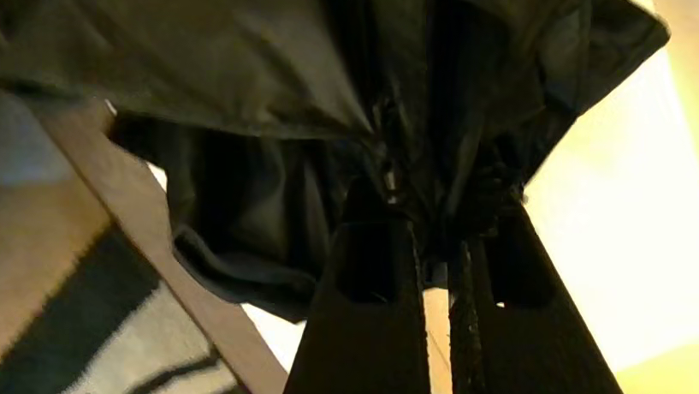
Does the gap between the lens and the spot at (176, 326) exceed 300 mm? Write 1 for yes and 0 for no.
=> 1
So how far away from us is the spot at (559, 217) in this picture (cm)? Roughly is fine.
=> 30 cm
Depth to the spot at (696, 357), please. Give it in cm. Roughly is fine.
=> 33 cm
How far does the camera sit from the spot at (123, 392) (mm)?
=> 685 mm
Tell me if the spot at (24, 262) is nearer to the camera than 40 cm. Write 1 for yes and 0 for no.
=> 0
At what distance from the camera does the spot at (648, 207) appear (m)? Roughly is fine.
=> 0.30 m
